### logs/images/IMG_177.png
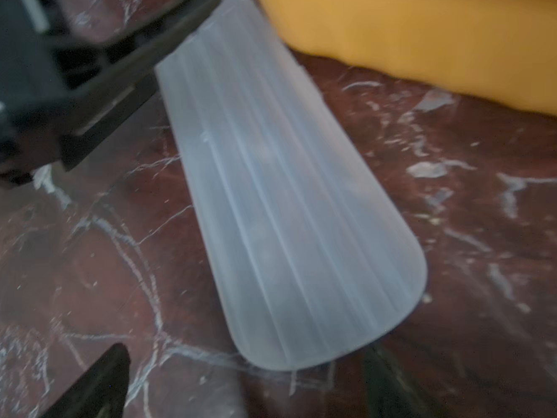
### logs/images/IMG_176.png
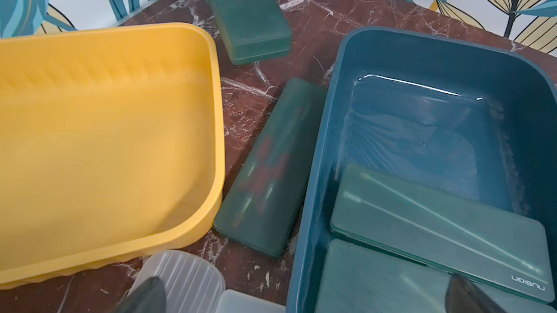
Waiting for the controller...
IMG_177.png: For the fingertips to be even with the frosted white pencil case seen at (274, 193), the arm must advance 0.06 m.
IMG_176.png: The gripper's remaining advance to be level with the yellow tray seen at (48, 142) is 0.22 m.
